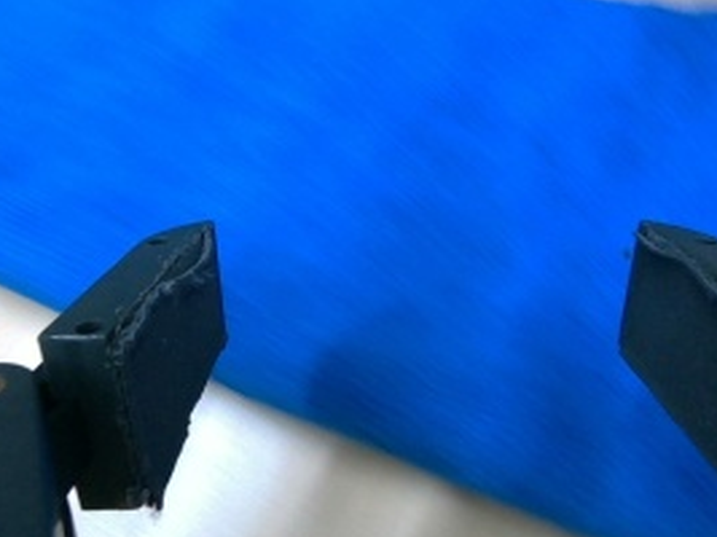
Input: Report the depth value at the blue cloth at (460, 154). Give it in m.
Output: In camera coordinates, the blue cloth at (460, 154) has a depth of 0.156 m.
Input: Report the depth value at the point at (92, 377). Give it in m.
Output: In camera coordinates, the point at (92, 377) has a depth of 0.071 m.
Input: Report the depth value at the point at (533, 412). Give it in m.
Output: In camera coordinates, the point at (533, 412) has a depth of 0.127 m.
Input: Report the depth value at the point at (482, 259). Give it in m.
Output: In camera coordinates, the point at (482, 259) has a depth of 0.142 m.
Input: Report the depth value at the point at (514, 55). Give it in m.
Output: In camera coordinates, the point at (514, 55) has a depth of 0.169 m.
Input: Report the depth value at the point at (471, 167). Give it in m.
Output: In camera coordinates, the point at (471, 167) has a depth of 0.154 m.
